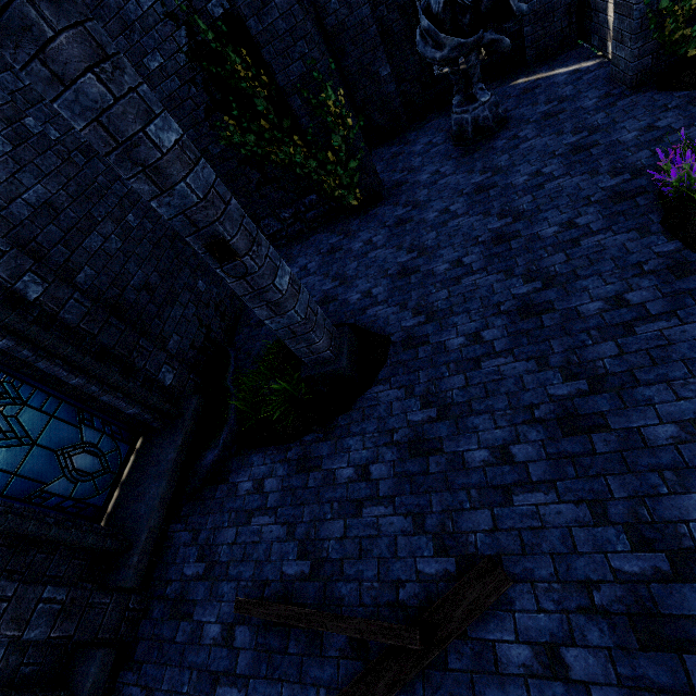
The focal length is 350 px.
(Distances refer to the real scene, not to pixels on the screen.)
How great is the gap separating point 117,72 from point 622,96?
7.43 meters

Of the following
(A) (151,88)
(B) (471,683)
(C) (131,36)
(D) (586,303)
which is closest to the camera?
(B) (471,683)

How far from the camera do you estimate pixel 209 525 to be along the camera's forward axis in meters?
4.53

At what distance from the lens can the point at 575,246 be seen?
4457 mm

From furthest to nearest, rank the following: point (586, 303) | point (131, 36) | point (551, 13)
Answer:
point (551, 13) → point (131, 36) → point (586, 303)

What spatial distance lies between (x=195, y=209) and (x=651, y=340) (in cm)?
442

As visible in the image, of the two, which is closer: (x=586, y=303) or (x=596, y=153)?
(x=586, y=303)

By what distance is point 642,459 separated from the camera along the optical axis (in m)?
2.88

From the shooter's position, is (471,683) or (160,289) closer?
(471,683)

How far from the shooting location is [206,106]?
654 centimetres

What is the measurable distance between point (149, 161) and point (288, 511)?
375 cm

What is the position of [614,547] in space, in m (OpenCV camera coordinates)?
(2.03, 1.52, 2.64)

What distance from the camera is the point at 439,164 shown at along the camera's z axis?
7.29m

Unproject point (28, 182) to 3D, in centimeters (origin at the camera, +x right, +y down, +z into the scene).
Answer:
(-398, -207, 434)

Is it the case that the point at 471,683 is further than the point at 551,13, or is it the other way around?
the point at 551,13

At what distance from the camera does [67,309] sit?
4.31m

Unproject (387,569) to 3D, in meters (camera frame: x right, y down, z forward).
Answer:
(0.37, 2.08, 3.27)

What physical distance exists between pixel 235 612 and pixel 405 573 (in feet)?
6.07

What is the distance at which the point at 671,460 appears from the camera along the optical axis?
2789 millimetres

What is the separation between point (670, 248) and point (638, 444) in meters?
2.39

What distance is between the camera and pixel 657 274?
374 cm

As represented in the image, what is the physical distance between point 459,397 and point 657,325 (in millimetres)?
2021

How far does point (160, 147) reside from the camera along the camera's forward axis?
2641 mm
